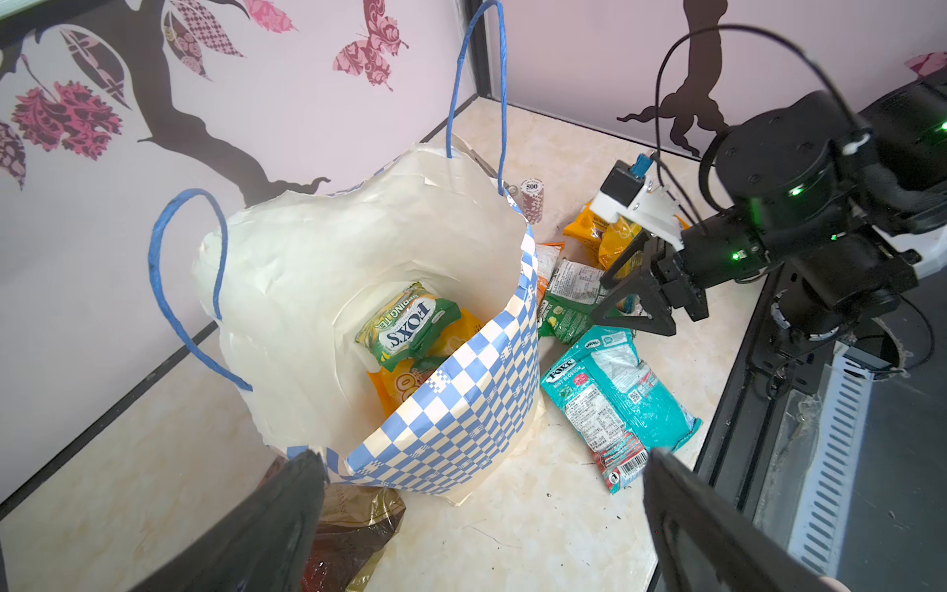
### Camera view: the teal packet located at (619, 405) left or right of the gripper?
right

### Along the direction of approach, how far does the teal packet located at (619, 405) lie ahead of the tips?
0.230 meters

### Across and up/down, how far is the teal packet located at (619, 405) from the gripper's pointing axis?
right 0.171 meters, down 0.214 meters

